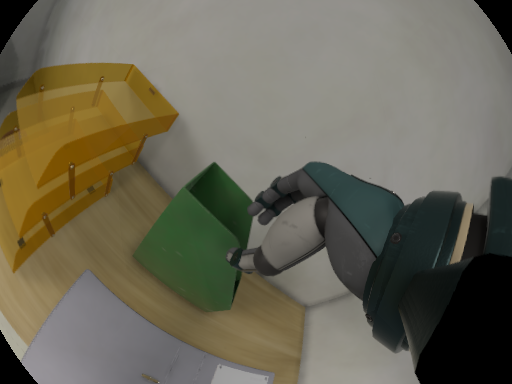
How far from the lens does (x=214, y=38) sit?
29.0 cm

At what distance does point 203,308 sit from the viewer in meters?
0.380

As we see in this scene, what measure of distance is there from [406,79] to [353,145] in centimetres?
22.9

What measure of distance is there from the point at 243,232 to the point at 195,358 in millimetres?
364

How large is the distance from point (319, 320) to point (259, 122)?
0.813 meters

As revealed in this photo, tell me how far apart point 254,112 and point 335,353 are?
0.852m

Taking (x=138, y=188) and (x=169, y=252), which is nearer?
(x=169, y=252)

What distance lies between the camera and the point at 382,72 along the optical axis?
251 millimetres

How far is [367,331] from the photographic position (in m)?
0.405

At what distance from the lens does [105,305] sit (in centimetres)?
21.6

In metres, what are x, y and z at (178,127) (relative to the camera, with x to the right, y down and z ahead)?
(-0.209, -0.174, 0.418)

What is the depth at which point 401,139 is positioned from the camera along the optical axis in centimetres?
30.9

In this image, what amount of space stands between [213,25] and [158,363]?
78.9 centimetres

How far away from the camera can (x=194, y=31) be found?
28.3 cm

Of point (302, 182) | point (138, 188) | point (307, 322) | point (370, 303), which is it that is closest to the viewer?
point (370, 303)

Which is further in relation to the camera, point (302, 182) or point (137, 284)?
point (137, 284)

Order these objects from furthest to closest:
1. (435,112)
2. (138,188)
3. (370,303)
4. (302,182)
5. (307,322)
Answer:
(307,322) > (138,188) > (435,112) > (302,182) > (370,303)

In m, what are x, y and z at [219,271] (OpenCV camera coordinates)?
(-0.060, 0.130, 0.263)

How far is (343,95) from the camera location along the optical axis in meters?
0.305

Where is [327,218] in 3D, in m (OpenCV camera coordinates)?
(0.032, 0.012, 0.074)

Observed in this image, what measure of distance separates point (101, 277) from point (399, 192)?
771 millimetres

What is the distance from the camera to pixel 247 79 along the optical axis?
33.2 cm
